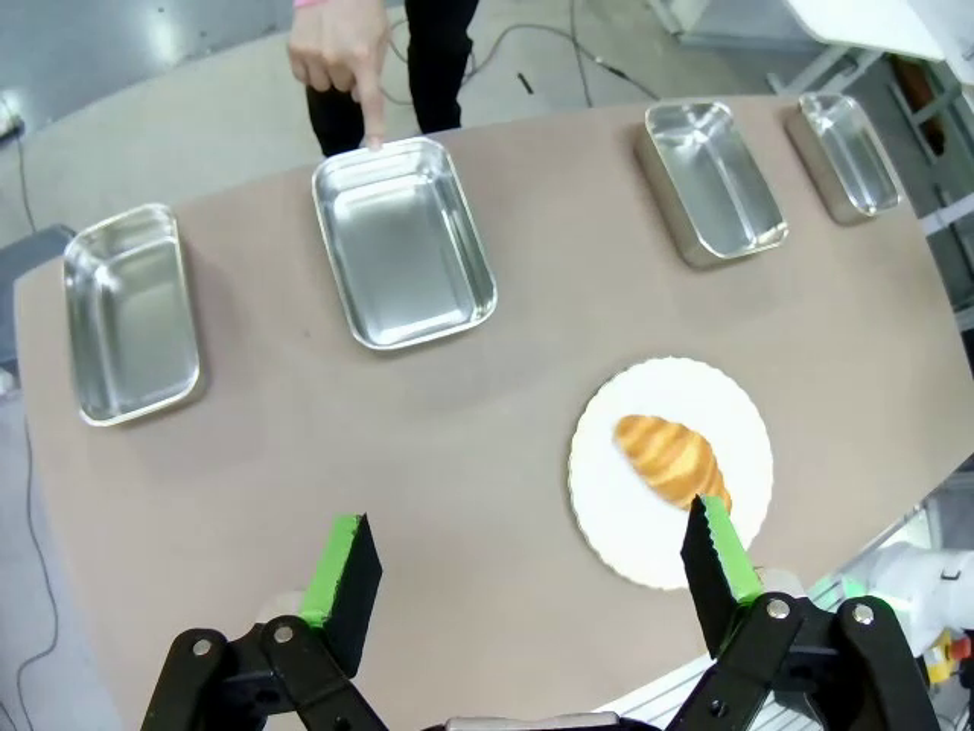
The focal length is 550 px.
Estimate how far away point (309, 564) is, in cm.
46.7
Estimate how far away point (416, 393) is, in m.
0.518
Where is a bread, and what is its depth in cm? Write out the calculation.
Pixel: (667, 453)
Opposite edges: (652, 488), (703, 437)
Size in pixels = sqrt((703 - 652)^2 + (488 - 437)^2) = 72 px
True size ≈ 6.9 cm
Depth = focal length * true size / size in pixels = 550 * 6.9 / 72 = 52.7 cm
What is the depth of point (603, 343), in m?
0.558
